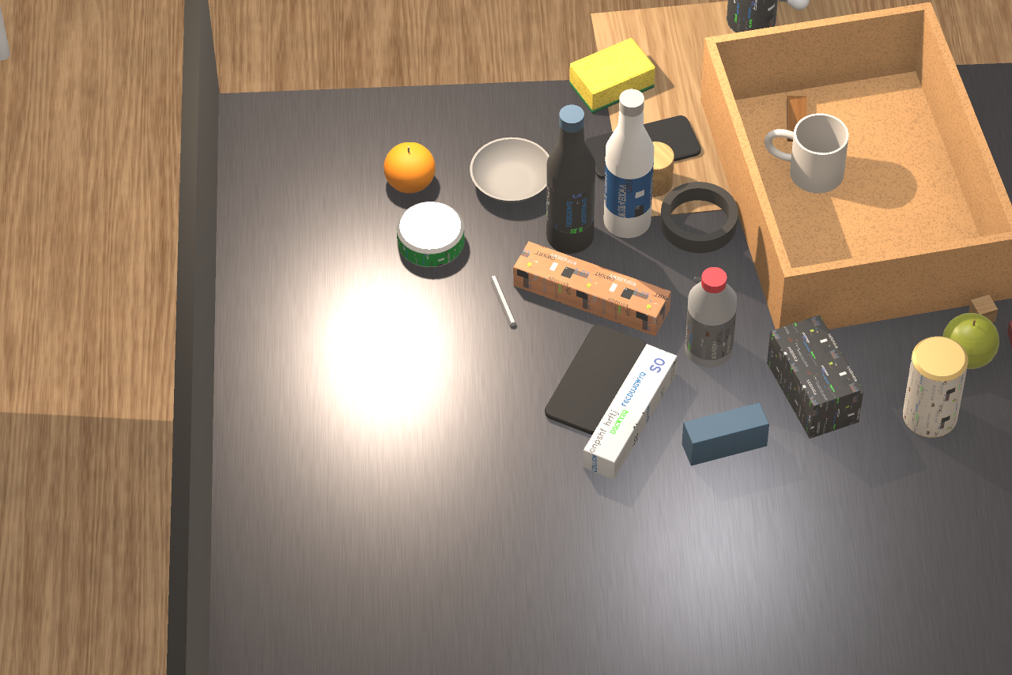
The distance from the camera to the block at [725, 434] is 3.61 metres.
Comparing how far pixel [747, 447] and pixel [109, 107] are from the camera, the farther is pixel [109, 107].
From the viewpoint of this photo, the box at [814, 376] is 3.63 metres away.
